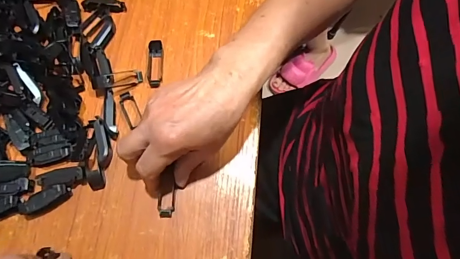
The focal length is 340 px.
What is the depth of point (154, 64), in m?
0.400
